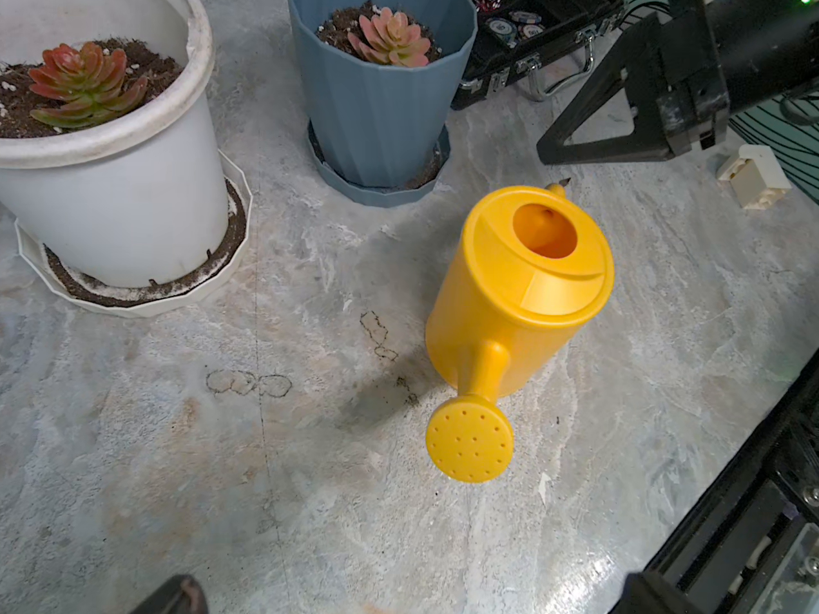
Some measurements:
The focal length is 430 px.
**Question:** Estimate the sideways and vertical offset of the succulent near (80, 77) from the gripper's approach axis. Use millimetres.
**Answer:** Left 197 mm, then up 107 mm.

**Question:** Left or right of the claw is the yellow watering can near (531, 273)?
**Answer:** Right.

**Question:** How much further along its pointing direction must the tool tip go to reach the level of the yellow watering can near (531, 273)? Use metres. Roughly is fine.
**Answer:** Around 0.16 m.

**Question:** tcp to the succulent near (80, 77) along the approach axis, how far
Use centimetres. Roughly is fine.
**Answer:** Around 23 cm.

